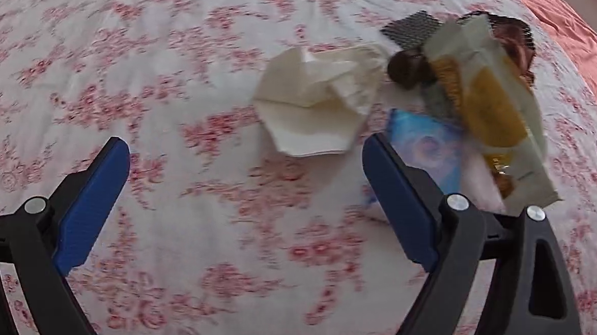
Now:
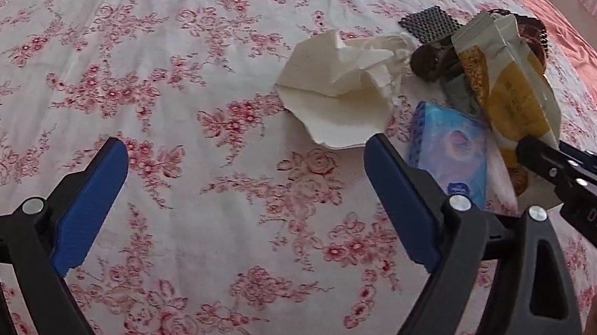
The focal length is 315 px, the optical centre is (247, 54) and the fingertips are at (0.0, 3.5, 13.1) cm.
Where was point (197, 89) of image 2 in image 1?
[181, 104]
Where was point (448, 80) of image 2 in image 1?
[427, 85]
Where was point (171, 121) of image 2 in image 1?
[157, 133]
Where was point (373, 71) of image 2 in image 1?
[337, 82]
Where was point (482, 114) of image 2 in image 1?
[460, 119]
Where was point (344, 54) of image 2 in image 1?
[311, 67]
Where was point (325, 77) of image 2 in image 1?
[294, 89]
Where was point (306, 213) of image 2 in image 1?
[274, 215]
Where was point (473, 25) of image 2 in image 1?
[441, 33]
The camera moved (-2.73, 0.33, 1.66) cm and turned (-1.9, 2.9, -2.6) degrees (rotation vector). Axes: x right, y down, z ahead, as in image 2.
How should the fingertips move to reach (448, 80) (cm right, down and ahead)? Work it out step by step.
In image 1: (427, 85)
Lens distortion: too large to triangulate
Depth by eye ≈ 20.3 cm
Right of the camera ≈ 15.2 cm
Down from the camera ≈ 1.9 cm
From the fingertips = (right, down, depth) - fingertips = (15.2, 1.9, 20.3) - (0.0, 3.5, 13.1) = (15.2, -1.6, 7.2) cm
Is that point where the fingertips would close? no
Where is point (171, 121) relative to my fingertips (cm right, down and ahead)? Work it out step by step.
In image 1: (157, 133)
Lens distortion: too large to triangulate
Depth by eye ≈ 18.1 cm
Right of the camera ≈ -4.5 cm
Down from the camera ≈ 4.0 cm
From the fingertips = (right, down, depth) - fingertips = (-4.5, 4.0, 18.1) - (0.0, 3.5, 13.1) = (-4.5, 0.5, 5.0) cm
Is that point where the fingertips would close? no
